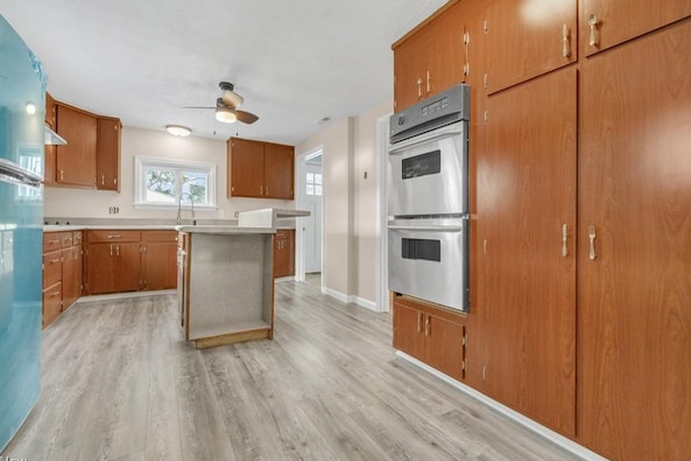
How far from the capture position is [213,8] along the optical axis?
2.11 meters

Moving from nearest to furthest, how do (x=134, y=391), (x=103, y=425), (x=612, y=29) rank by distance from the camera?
(x=612, y=29), (x=103, y=425), (x=134, y=391)

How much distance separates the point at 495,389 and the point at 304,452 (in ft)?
3.49

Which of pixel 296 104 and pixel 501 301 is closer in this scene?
pixel 501 301

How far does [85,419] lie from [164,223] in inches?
150

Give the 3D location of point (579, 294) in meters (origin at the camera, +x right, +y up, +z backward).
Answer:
(1.03, -0.28, -1.41)

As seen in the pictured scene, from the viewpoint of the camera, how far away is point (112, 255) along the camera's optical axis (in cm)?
408

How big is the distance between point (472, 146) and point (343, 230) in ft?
8.71

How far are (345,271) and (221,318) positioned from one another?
6.19 feet

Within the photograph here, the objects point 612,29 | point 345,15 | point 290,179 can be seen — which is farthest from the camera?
point 290,179

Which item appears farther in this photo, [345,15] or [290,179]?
[290,179]

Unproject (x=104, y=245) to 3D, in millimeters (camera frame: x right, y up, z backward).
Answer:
(-3206, -200, -4035)

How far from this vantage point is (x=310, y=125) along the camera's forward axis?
468 centimetres

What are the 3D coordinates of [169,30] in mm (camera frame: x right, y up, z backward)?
(-1354, 1532, -2336)

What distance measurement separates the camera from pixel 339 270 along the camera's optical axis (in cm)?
442

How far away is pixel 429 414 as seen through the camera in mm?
1716

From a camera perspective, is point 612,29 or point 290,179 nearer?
point 612,29

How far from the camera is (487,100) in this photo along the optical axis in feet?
5.88

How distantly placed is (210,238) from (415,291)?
1732mm

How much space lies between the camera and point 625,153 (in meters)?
1.27

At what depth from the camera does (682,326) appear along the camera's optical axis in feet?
3.75

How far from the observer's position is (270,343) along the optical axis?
106 inches

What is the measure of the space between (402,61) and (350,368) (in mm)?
2336
